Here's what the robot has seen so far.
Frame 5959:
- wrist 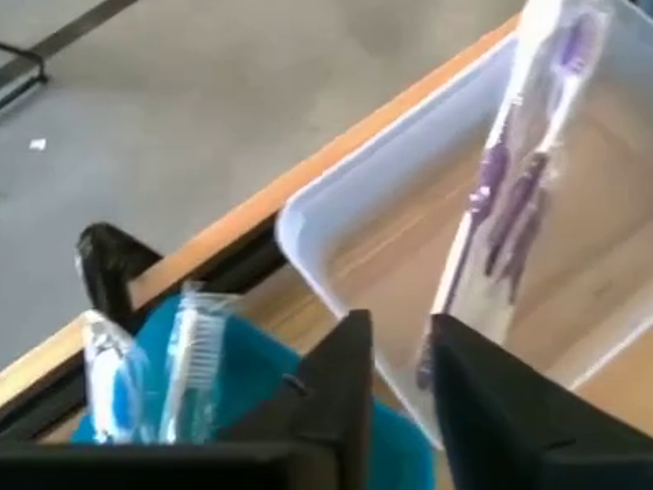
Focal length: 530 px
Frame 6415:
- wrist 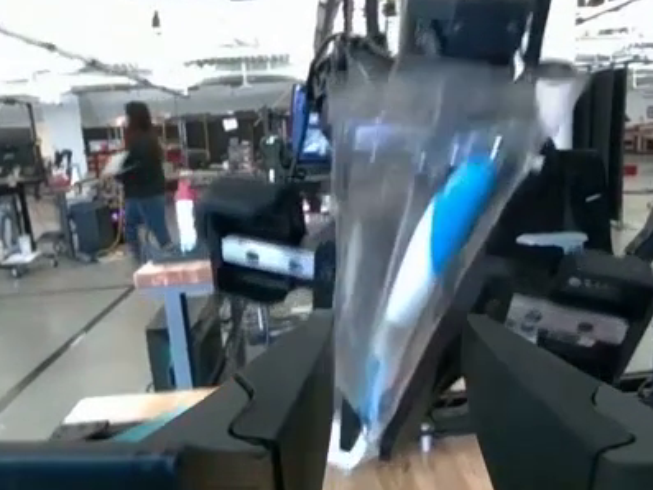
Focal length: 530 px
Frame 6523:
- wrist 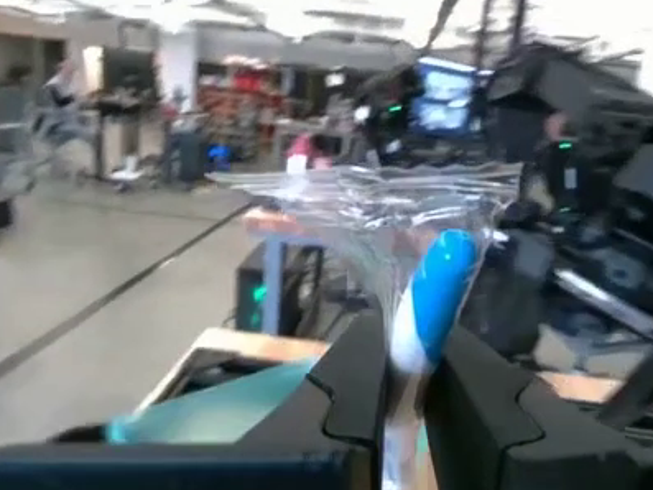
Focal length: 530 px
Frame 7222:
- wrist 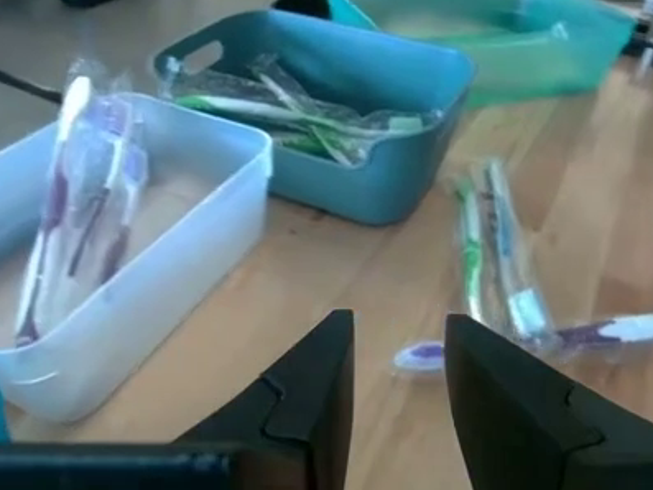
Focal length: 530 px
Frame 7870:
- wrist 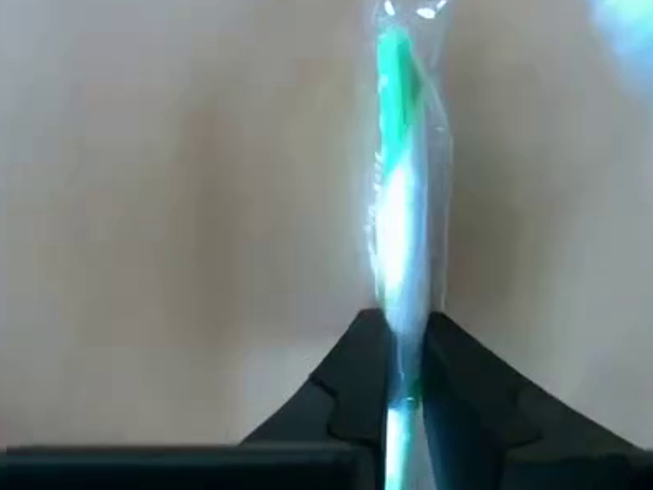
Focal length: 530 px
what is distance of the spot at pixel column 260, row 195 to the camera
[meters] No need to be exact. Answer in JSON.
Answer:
{"estimate_m": 0.1}
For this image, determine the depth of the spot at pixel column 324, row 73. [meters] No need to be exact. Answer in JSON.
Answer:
{"estimate_m": 0.1}
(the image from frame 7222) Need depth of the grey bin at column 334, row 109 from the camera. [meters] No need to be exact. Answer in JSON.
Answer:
{"estimate_m": 0.4}
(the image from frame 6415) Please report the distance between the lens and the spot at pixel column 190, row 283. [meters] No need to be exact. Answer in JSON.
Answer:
{"estimate_m": 1.7}
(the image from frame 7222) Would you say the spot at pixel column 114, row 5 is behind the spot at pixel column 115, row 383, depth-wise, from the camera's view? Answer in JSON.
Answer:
{"estimate": true}
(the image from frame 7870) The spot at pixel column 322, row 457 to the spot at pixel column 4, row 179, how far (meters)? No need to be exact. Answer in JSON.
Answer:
{"estimate_m": 0.1}
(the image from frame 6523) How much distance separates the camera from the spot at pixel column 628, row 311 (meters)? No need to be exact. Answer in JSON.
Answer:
{"estimate_m": 0.3}
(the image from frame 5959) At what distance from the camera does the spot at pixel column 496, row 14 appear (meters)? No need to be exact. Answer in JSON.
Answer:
{"estimate_m": 1.4}
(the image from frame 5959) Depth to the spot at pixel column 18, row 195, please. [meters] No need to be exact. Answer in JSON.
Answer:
{"estimate_m": 1.4}
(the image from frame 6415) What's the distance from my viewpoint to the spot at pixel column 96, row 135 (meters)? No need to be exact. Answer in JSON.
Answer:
{"estimate_m": 5.3}
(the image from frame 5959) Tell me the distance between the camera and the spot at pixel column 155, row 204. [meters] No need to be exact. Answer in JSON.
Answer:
{"estimate_m": 1.3}
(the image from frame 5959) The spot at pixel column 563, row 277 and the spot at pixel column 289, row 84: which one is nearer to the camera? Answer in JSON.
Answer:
{"estimate": "spot at pixel column 563, row 277"}
